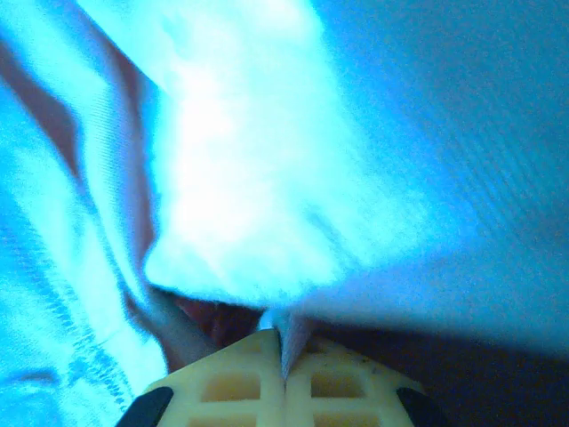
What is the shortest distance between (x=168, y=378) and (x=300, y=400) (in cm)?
2.6

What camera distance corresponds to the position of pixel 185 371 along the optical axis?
0.228ft

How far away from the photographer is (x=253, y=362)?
73mm

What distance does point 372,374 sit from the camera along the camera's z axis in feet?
0.222

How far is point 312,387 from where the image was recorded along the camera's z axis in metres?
0.068

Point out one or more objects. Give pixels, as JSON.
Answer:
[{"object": "cloth", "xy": [266, 178]}]

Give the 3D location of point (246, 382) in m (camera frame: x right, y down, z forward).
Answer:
(-0.008, 0.033, 0.070)

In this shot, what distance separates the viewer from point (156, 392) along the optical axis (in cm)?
6.2

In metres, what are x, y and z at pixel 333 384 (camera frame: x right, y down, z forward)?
(0.010, 0.034, 0.071)

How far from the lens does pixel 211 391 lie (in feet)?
0.224

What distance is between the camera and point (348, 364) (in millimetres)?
72

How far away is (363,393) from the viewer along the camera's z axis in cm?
6.5
